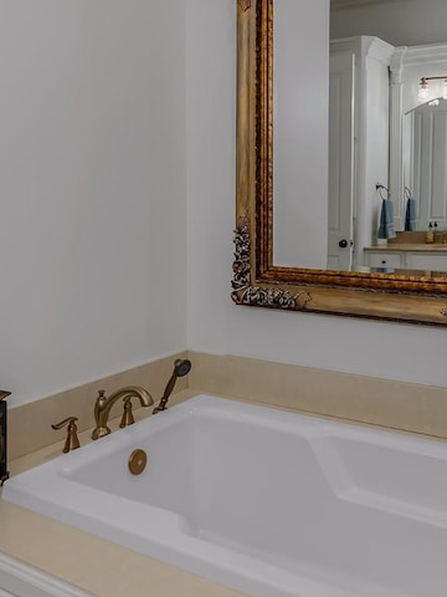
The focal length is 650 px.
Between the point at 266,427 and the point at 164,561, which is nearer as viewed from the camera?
the point at 164,561

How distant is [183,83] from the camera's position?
2.41 m

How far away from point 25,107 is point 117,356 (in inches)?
32.5

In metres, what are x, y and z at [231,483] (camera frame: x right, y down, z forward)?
(0.03, 0.60, 2.11)

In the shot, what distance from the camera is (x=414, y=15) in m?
1.86

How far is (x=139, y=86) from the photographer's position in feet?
7.32

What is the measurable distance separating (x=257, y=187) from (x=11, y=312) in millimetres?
889

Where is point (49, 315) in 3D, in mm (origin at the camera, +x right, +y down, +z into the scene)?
(-510, 50, 1979)

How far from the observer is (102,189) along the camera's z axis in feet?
6.97

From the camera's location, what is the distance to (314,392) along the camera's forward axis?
7.03 feet

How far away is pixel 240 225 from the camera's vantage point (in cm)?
226

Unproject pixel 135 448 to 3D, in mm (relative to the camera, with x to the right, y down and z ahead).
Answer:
(-256, 443, 1957)

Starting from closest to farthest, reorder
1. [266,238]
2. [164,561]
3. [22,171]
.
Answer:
[164,561], [22,171], [266,238]

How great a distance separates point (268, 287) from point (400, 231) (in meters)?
0.50

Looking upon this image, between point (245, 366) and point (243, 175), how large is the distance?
66 cm

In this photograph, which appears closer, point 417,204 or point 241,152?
point 417,204

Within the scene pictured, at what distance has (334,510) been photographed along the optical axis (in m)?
1.89

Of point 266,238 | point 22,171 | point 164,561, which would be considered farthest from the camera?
point 266,238

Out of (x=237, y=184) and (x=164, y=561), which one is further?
(x=237, y=184)

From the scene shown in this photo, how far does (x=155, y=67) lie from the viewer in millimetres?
2290

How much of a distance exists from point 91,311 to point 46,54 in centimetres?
77

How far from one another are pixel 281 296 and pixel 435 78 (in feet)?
2.69

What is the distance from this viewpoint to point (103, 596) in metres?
1.23
